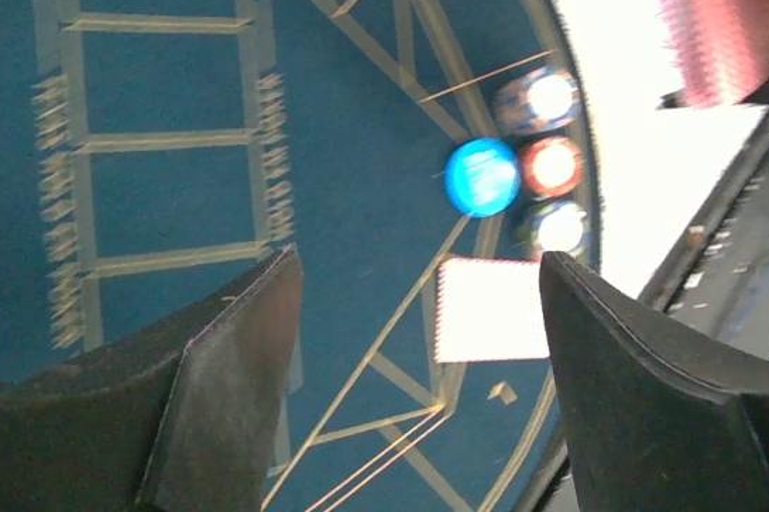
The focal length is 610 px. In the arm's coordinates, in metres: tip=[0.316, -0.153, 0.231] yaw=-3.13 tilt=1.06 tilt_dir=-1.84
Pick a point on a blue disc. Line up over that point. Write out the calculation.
Blue disc: pixel (480, 169)
Where the gripper would land: (259, 254)
Error right in the image ≈ 0.139 m
Error up in the image ≈ 0.055 m
Image right, in the arm's axes = (cos(yaw), sin(yaw)) = (cos(-3.13), sin(-3.13)) = (-1.000, -0.012)
Image up, in the arm's axes = (-sin(yaw), cos(yaw)) = (0.012, -1.000)
Move = error right × image right + error up × image up = 0.139 × (-1.000, -0.012) + 0.055 × (0.012, -1.000) = (-0.138, -0.057) m
Goal = tip + move = (0.316, -0.153) + (-0.138, -0.057) = (0.178, -0.210) m
Distance to move = √((-0.138)² + (-0.057)²) = 0.149 m
Lined up already (within 0.02 m)? 0.149 ≥ 0.02, so no
